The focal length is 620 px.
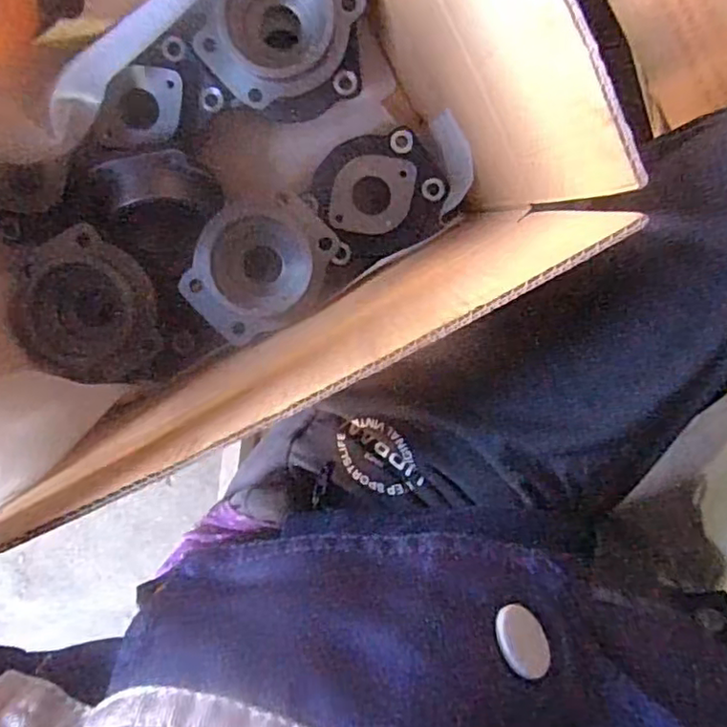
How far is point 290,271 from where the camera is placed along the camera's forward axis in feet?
1.616

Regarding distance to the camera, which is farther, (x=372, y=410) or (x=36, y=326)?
(x=36, y=326)

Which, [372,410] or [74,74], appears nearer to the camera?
[372,410]

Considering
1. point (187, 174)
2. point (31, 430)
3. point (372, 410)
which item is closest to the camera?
point (372, 410)

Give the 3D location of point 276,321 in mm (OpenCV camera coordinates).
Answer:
(-71, -35, 498)

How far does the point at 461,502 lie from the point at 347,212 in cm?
28.5

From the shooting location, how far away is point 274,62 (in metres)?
0.471

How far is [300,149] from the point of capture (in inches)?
20.83

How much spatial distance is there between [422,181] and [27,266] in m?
0.331

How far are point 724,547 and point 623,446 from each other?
2.520 ft

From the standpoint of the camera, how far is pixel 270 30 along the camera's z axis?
1.509 ft

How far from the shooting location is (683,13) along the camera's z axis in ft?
1.659

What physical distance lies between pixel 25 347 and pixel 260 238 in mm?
203

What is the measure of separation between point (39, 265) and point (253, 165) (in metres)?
0.190

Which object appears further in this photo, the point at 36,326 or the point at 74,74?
the point at 36,326

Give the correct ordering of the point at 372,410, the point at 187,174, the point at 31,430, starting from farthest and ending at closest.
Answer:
1. the point at 187,174
2. the point at 31,430
3. the point at 372,410

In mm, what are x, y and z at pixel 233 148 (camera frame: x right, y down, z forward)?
(-112, -184, 513)

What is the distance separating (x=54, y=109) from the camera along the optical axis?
431 mm

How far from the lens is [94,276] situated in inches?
19.46

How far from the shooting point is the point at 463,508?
1.037 ft

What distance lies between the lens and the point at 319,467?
341mm

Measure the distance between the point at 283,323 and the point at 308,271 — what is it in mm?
50

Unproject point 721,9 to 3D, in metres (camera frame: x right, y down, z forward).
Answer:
(0.284, -0.282, 0.472)
